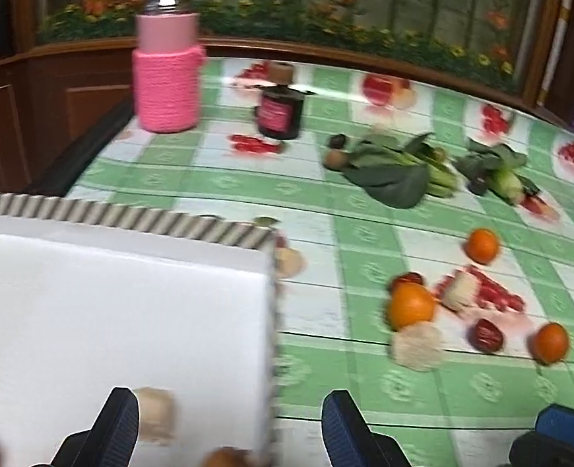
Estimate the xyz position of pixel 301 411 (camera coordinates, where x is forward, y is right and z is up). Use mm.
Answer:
(201, 10, -93)

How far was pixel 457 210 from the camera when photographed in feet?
1.386

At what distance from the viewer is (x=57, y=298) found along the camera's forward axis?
0.221 meters

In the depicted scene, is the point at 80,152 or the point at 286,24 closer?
the point at 80,152

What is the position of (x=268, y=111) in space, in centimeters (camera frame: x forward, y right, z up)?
(47.6, -1.9, 14.7)

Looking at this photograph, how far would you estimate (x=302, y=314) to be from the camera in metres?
0.260

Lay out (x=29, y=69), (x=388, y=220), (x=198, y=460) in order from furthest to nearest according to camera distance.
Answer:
(x=29, y=69) → (x=388, y=220) → (x=198, y=460)

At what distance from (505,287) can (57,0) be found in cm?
146.4

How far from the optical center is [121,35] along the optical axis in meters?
1.126

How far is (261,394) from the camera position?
0.635 ft

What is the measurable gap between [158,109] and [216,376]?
0.349 m

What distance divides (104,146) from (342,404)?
408 millimetres

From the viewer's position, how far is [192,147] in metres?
0.443

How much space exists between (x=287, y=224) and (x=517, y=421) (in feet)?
0.761

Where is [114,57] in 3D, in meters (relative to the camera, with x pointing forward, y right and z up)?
(1.128, -0.517, 0.580)

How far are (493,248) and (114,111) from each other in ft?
1.607

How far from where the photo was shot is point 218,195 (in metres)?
0.362

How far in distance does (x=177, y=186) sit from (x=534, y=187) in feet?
1.523

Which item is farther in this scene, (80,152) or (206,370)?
(80,152)

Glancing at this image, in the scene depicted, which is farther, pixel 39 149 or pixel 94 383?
pixel 39 149

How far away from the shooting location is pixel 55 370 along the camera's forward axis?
0.181 m

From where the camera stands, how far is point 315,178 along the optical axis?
41.5 cm

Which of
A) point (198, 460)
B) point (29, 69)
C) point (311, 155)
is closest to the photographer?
point (198, 460)
